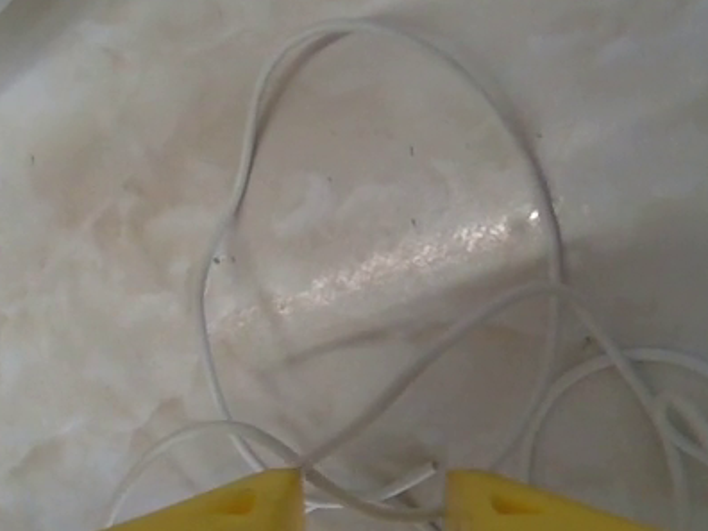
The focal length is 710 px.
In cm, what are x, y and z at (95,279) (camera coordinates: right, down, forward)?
(-5.3, 0.3, 14.6)

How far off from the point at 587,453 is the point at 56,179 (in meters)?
0.115

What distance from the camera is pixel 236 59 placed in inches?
4.85

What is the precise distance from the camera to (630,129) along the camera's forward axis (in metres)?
0.099

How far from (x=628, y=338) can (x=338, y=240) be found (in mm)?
49

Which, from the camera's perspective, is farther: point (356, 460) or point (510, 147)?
point (356, 460)

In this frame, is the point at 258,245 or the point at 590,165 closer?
the point at 590,165

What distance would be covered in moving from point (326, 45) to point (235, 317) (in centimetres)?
5.3

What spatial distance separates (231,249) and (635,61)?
0.248 feet

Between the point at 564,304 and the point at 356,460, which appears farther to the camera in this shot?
the point at 356,460

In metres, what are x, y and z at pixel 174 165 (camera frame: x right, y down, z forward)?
(-0.034, -0.019, 0.133)

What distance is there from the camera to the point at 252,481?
0.086 m

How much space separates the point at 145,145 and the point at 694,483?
0.111m

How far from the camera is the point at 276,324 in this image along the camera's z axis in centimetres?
13.0

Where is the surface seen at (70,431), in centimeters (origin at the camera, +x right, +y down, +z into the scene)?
(-6.3, 3.7, 15.8)

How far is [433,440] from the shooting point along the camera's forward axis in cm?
12.2

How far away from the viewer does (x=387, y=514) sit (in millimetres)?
128

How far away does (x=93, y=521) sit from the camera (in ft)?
0.525

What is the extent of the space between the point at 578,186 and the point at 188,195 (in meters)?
0.071

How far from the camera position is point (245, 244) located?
0.426 feet

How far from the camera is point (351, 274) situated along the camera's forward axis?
0.400 feet
